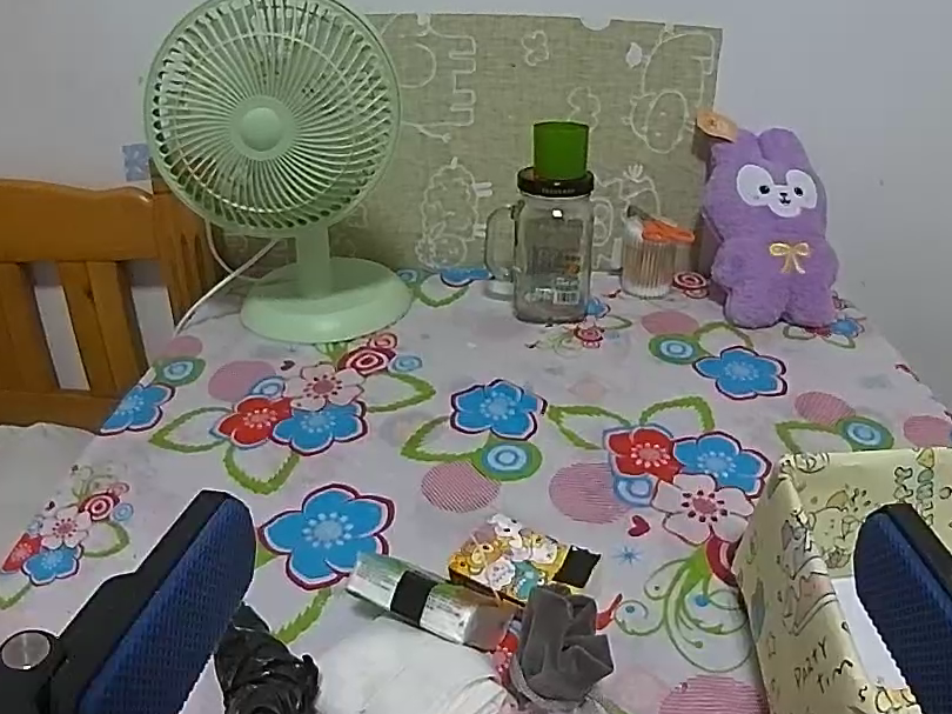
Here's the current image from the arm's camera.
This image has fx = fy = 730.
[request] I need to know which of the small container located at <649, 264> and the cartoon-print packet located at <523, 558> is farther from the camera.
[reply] the small container
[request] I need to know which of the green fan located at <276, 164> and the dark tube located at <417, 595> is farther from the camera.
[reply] the green fan
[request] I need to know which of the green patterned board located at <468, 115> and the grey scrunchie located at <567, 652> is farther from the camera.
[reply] the green patterned board
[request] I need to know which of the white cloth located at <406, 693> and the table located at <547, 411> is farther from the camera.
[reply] the table
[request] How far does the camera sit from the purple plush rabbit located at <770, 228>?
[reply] approx. 70.7 centimetres
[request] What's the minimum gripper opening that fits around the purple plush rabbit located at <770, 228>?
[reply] approx. 13.0 centimetres
